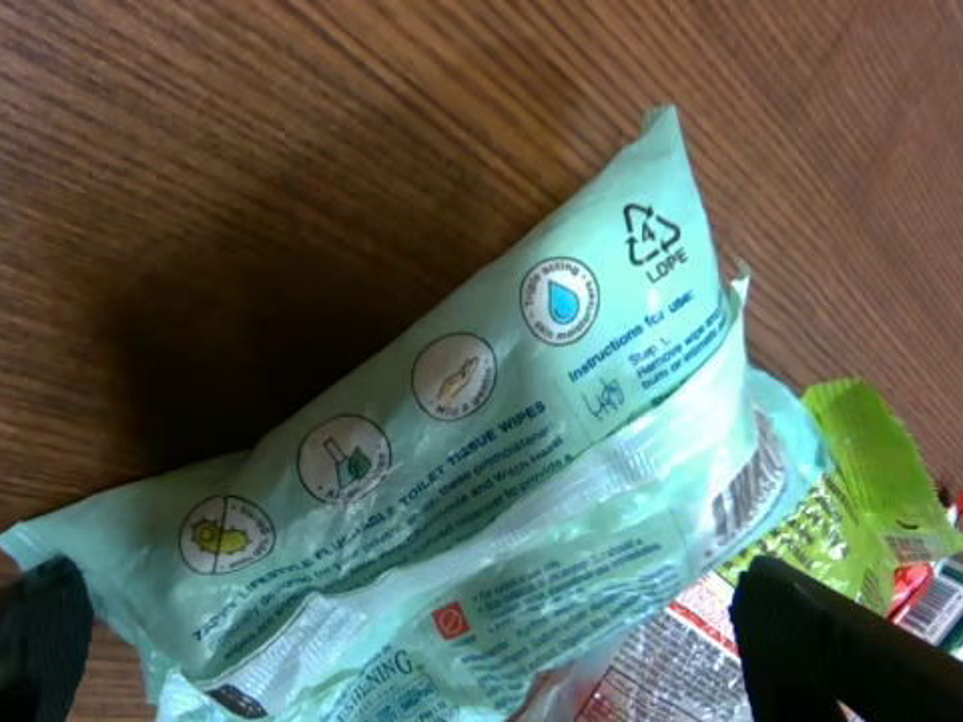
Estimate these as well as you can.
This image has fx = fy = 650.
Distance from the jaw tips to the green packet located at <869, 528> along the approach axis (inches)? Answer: That'd be 3.2 inches.
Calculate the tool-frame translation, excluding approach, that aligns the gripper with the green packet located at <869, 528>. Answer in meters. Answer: It's 0.138 meters right and 0.058 meters down.
